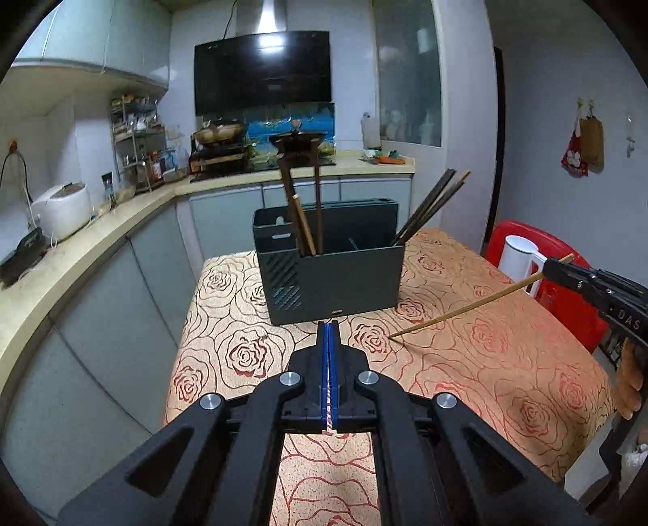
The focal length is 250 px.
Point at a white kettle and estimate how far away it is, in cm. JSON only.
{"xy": [521, 253], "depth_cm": 62.5}
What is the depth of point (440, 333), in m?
0.342
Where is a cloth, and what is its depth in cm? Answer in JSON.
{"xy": [505, 357], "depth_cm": 27.9}
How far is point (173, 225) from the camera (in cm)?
101.9
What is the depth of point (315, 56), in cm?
111.1
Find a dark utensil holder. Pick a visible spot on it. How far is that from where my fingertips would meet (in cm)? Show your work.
Where the fingertips would meet: pixel (322, 333), depth: about 13.1 cm
Dark utensil holder: pixel (356, 274), depth: about 35.4 cm
Ahead = object depth - fingertip depth = 35.4 - 13.1 = 22.3 cm
Right of the fingertips: about 4.8 cm
Down from the fingertips: about -2.6 cm
Distance = sqrt(ahead^2 + right^2 + down^2) = sqrt(22.3^2 + 4.8^2 + (-2.6)^2) = 23.0 cm
